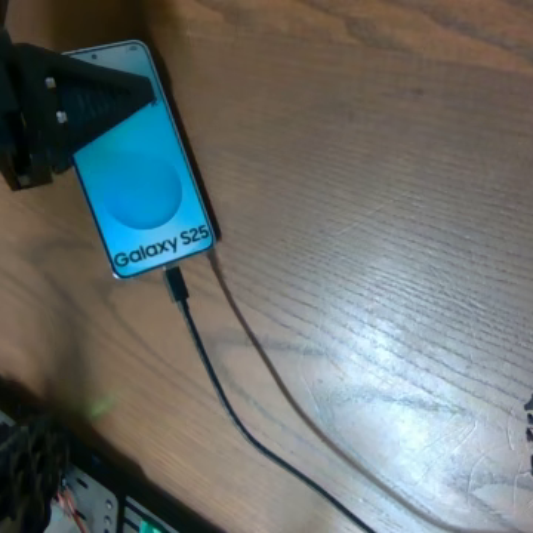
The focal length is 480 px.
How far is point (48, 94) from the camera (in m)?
0.266
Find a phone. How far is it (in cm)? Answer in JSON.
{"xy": [135, 168], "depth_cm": 30.6}
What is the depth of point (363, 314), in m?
0.289
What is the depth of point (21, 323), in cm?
46.9
